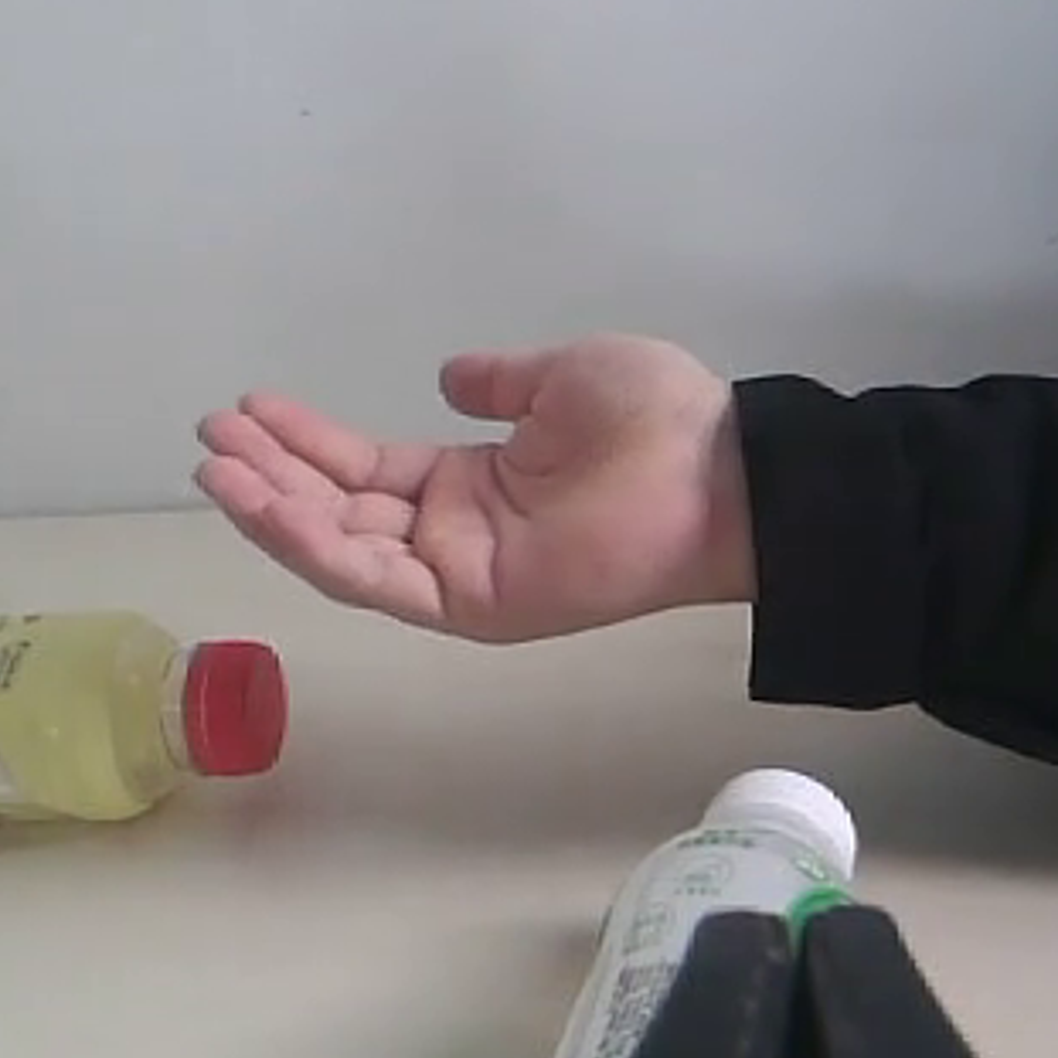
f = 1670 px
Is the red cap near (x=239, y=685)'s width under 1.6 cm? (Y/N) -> N
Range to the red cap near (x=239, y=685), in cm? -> Approximately 49.7 cm
